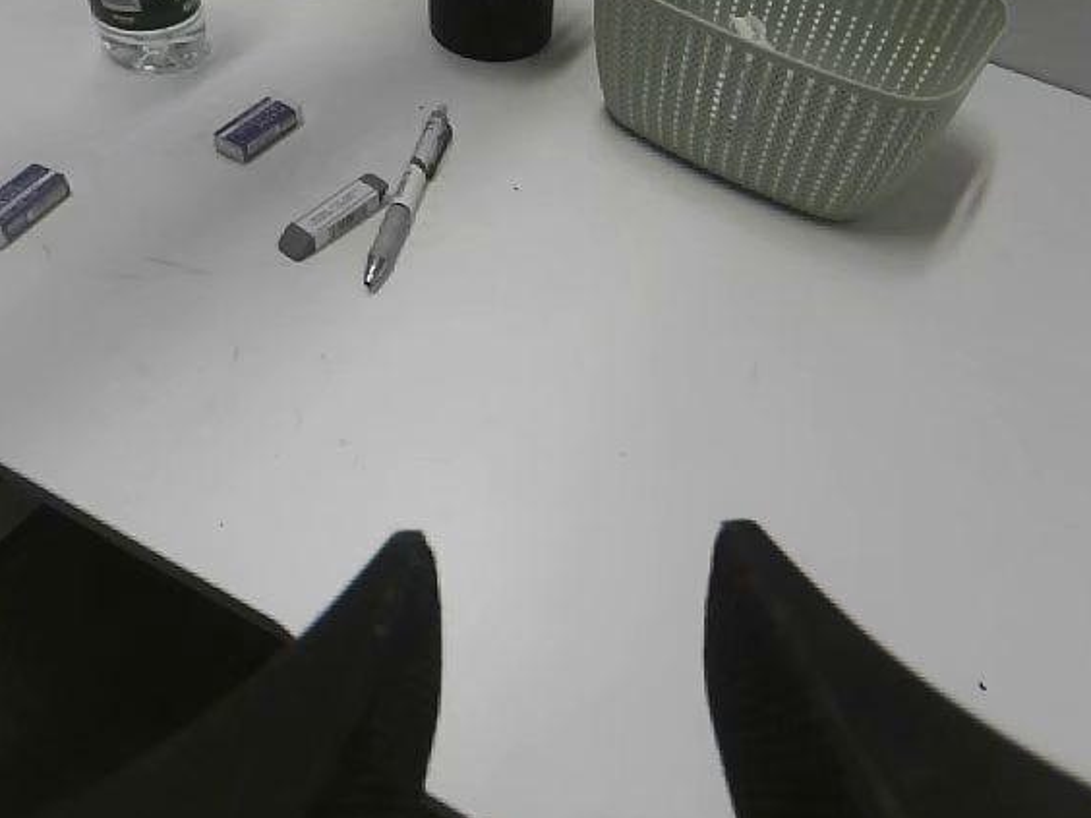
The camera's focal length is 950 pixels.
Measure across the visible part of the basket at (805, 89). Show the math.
Physical span ≈ 19.3 cm
Opposite edges: (604, 97), (964, 97)
Span in pixels = 964 − 604 = 360 px
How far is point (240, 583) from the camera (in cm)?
35.5
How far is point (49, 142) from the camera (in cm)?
49.7
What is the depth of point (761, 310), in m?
0.47
